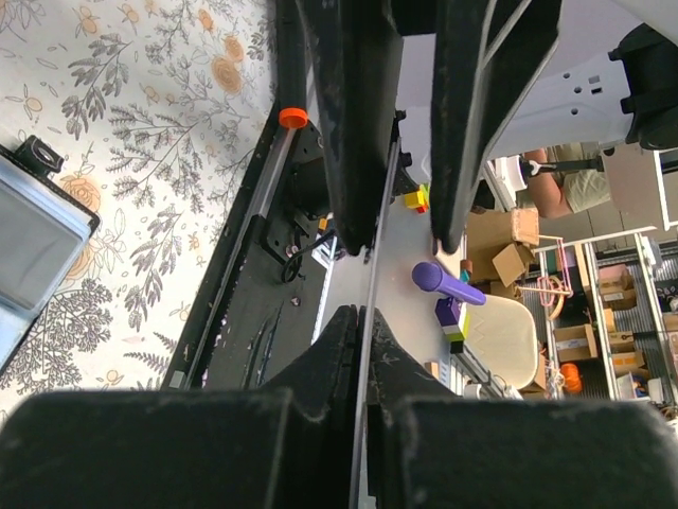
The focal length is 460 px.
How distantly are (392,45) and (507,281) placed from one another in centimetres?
347.3

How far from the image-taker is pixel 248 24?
0.53m

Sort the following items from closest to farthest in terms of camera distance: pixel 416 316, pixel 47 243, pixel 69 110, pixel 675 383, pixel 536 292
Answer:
pixel 47 243 < pixel 69 110 < pixel 416 316 < pixel 675 383 < pixel 536 292

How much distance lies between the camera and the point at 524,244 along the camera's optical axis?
324.4 cm

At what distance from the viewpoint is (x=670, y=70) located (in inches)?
13.38

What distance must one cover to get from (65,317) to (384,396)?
289 millimetres

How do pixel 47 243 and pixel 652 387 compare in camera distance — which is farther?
pixel 652 387

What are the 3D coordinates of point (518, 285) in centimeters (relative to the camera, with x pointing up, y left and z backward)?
(-25.3, -146.1, -361.0)

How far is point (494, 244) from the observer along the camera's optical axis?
3224mm

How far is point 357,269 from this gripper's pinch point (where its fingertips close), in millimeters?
467

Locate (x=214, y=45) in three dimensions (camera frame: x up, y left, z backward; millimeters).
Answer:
(215, 127, -476)

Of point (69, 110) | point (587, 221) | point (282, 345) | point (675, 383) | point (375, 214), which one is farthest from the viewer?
point (587, 221)

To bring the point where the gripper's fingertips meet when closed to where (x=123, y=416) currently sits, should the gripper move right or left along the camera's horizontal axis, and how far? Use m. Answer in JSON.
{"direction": "left", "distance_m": 0.022}

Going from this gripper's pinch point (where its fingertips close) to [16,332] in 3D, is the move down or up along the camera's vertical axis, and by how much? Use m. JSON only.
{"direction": "down", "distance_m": 0.024}

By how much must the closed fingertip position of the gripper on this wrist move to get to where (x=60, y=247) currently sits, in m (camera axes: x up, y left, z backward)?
(0.025, 0.180, -0.145)

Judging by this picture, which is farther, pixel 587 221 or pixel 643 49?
pixel 587 221

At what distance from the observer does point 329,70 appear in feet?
0.29

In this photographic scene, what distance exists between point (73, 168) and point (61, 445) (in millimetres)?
344

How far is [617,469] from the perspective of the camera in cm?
2.9

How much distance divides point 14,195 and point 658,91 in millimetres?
458

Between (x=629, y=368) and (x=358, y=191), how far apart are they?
13.589ft

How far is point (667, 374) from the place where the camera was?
316.1cm

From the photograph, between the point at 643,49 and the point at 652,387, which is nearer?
the point at 643,49

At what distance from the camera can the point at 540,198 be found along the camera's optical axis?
1510 millimetres

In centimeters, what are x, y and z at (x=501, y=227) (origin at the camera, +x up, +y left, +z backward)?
(19.1, -115.5, -316.2)

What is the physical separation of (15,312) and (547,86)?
419mm

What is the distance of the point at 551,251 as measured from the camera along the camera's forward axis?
4148 millimetres
